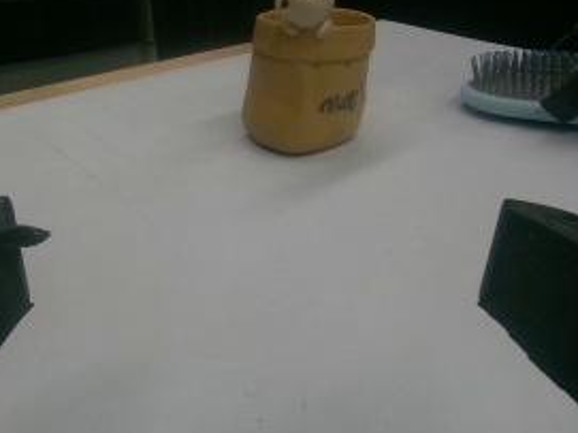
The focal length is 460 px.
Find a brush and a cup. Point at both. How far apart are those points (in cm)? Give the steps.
Brush: pixel (525, 77), depth ≈ 50.6 cm
Cup: pixel (306, 88), depth ≈ 38.4 cm
Offset in the image plane ≈ 26.8 cm
Depth offset = 50.6 - 38.4 = 12.2 cm
Distance = √(offset in the image plane² + depth offset²) = √(26.8² + 12.2²) = 29.4 cm
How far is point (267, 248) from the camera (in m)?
0.31
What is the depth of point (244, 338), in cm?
24.9
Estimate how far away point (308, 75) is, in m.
0.38
